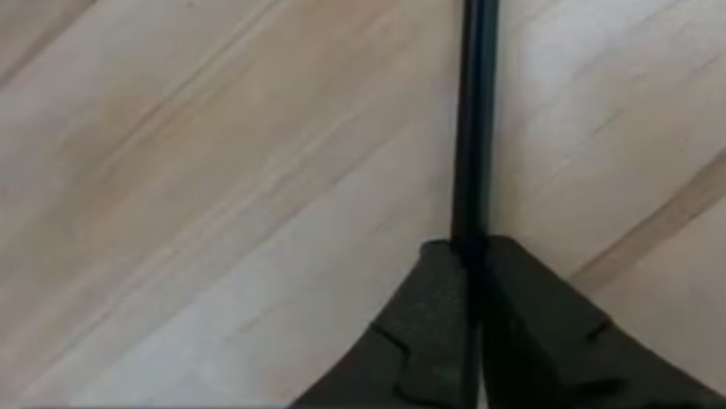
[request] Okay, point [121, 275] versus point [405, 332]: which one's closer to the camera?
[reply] Point [405, 332]
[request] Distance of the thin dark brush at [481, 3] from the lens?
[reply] 86 millimeters
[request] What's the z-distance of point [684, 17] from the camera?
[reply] 87 millimeters
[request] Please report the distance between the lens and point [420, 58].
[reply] 89 millimeters
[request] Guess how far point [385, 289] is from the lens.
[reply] 102 millimeters
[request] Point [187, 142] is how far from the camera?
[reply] 93 millimeters
